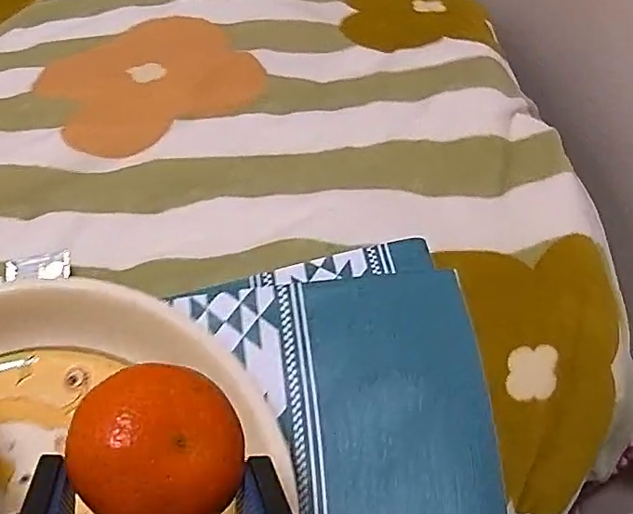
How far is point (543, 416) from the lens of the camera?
0.430m

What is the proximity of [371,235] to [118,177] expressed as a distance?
266 millimetres

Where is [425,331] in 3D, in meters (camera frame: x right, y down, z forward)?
(0.048, 0.031, 0.245)

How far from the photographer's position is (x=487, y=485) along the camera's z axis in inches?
7.99

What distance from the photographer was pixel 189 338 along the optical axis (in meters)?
0.205

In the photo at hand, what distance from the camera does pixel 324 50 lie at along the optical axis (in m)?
0.718

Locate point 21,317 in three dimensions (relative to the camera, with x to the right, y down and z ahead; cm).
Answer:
(-12.3, 2.4, 21.5)

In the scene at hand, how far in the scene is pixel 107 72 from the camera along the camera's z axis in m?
0.667

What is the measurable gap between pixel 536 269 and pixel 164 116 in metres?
0.425

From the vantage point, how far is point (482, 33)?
742 millimetres

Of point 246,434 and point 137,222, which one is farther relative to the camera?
point 137,222

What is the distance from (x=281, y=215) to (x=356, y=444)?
0.343 meters

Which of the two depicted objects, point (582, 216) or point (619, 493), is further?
point (619, 493)

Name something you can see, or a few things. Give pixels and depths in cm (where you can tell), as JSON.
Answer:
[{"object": "plate", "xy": [26, 471]}, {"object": "orange mandarin", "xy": [158, 449], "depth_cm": 9.5}, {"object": "blue cloth", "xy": [391, 440], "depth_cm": 21.4}]

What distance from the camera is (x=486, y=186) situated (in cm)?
56.1

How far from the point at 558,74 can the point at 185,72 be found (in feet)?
1.930

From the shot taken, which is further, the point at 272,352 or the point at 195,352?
the point at 272,352

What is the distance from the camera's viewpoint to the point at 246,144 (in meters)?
0.600
